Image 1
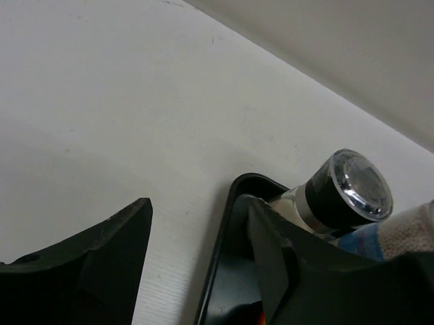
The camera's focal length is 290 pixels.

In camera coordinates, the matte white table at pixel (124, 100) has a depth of 33.6 cm.
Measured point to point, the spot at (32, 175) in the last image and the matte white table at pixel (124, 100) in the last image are 13.1 cm apart.
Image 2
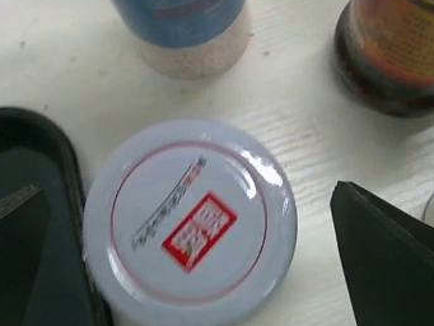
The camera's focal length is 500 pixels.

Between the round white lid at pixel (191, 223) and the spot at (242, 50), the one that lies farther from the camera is the spot at (242, 50).
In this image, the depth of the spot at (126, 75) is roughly 25.6 cm.
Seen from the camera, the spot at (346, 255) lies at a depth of 13.7 cm.
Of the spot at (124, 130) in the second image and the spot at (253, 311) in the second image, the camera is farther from the spot at (124, 130) in the second image.
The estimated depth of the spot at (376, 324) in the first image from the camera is 4.2 cm.
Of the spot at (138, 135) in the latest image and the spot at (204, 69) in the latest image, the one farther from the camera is the spot at (204, 69) in the latest image.
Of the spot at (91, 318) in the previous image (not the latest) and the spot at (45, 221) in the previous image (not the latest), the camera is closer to the spot at (91, 318) in the previous image (not the latest).
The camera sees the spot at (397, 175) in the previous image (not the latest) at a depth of 52.5 cm.
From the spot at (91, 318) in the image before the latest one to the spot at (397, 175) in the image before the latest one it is 57.2 cm.
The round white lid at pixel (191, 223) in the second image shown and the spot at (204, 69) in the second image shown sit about 11.6 cm from each other.
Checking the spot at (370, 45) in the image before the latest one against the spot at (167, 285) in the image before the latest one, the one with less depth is the spot at (167, 285) in the image before the latest one.
